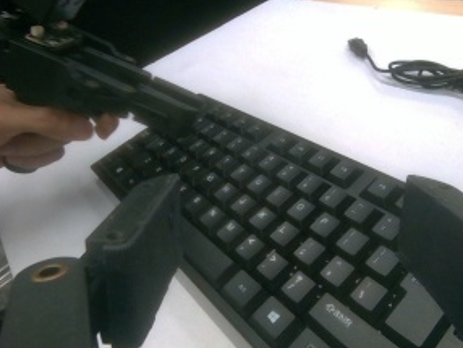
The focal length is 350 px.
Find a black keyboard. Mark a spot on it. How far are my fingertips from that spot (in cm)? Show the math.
Where the fingertips would meet: at (286, 193), depth ≈ 11.2 cm
Black keyboard: at (290, 209), depth ≈ 21.4 cm
Ahead = object depth − fingertip depth = 21.4 − 11.2 = 10.2 cm
Right of the fingertips ≈ 1.1 cm
Down from the fingertips ≈ 1.5 cm
Distance = √(ahead² + right² + down²) = √(10.2² + 1.1² + 1.5²) = 10.4 cm
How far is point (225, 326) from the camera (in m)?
0.192
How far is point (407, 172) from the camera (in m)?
0.244
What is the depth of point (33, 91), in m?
0.211
